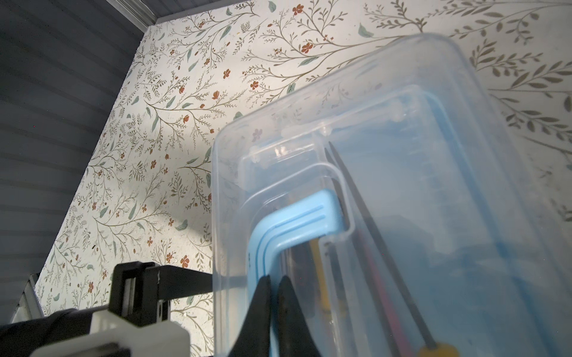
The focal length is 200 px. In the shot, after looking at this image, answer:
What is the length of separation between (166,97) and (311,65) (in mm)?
318

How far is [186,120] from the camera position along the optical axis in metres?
0.371

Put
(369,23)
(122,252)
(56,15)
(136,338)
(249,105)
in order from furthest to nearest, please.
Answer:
(56,15) > (122,252) > (249,105) > (369,23) > (136,338)

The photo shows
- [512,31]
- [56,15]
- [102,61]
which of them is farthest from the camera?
[102,61]

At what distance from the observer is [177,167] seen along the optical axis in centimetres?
35.0

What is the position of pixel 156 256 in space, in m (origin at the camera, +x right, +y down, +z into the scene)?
(-0.189, 0.123, 0.318)

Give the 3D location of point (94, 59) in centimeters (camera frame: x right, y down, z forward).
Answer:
(-48.3, -28.7, 53.5)

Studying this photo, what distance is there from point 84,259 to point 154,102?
344 millimetres

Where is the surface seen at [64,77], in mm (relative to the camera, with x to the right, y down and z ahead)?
(-524, -225, 496)

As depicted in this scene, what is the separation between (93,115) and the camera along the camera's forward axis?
55.8cm

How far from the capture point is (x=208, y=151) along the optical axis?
323 millimetres

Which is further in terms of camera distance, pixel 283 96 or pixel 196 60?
pixel 196 60

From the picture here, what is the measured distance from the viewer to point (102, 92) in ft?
1.850

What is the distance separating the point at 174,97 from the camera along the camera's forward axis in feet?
1.341

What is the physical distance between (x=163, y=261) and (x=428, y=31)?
43.7cm

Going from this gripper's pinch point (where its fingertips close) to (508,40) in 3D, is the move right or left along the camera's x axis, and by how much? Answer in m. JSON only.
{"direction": "right", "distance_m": 0.206}

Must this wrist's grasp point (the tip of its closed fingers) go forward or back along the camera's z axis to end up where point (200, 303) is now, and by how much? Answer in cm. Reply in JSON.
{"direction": "forward", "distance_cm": 16.4}

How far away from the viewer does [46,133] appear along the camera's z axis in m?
0.491

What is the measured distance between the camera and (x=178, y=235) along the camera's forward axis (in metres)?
0.307

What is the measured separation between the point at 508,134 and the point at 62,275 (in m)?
0.759

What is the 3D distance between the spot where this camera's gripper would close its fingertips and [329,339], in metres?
0.125

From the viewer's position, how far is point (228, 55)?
36.0 centimetres

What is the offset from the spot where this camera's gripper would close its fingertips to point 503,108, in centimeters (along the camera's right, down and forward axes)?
(19.1, -10.2, 7.2)

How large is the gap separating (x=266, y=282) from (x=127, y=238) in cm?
39.2

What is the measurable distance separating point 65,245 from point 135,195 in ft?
0.877

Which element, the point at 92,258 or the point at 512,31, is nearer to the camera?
the point at 512,31
